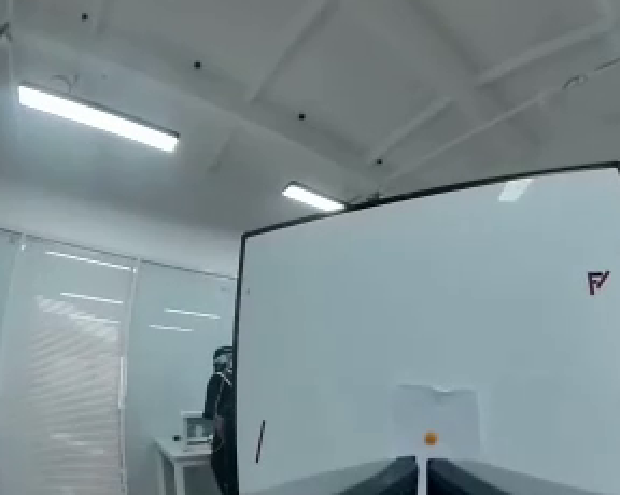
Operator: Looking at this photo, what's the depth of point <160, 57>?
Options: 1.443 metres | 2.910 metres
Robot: 2.910 metres
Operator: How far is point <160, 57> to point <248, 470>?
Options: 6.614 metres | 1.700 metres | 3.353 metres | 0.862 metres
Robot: 3.353 metres
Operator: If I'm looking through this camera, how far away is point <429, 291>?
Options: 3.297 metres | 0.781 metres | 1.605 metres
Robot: 0.781 metres
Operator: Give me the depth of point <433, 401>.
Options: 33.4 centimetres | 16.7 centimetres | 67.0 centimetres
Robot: 67.0 centimetres
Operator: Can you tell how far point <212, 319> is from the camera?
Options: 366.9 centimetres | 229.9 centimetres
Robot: 366.9 centimetres
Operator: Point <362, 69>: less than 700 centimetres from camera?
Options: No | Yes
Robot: Yes
